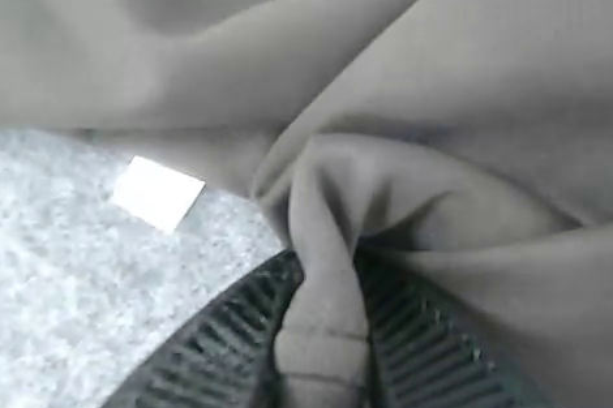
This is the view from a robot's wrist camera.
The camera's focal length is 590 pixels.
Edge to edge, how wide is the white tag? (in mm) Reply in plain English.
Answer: Somewhere near 15 millimeters.
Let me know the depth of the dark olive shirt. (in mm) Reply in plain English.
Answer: Its depth is about 119 millimeters.
